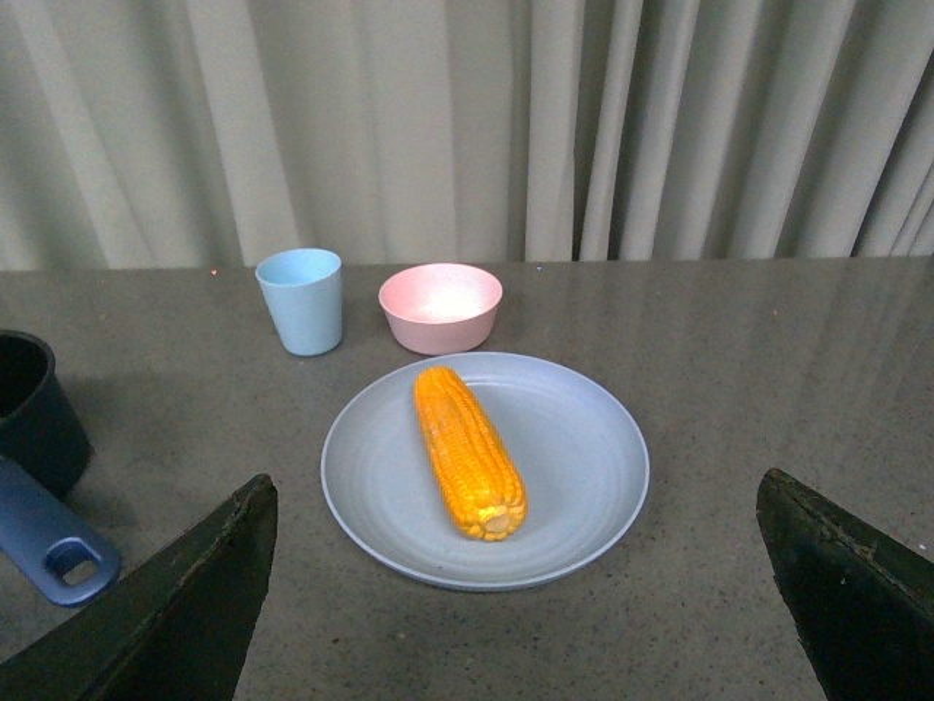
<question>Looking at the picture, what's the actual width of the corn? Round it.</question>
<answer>0.05m</answer>
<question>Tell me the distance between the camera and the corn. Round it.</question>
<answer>0.35m</answer>
